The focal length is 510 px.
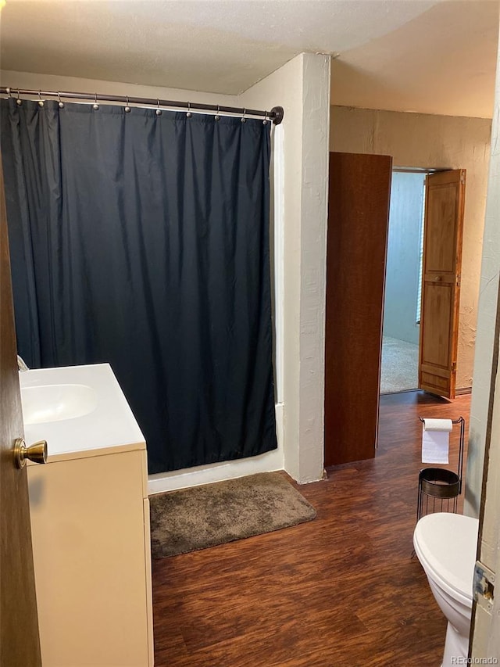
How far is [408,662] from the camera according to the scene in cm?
175

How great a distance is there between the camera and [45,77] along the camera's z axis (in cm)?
275

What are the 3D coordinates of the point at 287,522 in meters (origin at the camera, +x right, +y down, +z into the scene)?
(0.19, 0.96, 2.59)

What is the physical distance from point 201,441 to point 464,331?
2.81 metres

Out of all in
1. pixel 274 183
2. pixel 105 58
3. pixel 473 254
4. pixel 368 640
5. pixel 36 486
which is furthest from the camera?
pixel 473 254

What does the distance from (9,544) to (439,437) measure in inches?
72.1

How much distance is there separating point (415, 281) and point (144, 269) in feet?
15.8

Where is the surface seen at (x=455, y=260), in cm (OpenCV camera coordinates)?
(174, -61, 432)

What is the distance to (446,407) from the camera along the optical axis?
4.33 m

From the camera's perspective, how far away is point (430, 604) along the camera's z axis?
2.03 metres

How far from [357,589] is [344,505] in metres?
0.67

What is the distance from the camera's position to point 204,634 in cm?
189

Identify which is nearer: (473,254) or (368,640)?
(368,640)

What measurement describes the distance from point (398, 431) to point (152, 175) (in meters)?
2.54

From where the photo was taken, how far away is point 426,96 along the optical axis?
357cm

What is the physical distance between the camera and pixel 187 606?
203 centimetres

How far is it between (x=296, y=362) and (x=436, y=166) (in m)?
2.42

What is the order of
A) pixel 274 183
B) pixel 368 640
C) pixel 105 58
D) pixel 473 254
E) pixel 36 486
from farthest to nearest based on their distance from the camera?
pixel 473 254 > pixel 274 183 > pixel 105 58 > pixel 368 640 > pixel 36 486

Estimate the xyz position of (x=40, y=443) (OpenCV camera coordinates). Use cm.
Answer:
(-44, 23, 107)

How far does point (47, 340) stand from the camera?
8.49 ft

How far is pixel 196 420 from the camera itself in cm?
293

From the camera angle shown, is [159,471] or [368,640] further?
[159,471]

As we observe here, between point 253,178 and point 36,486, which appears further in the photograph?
point 253,178
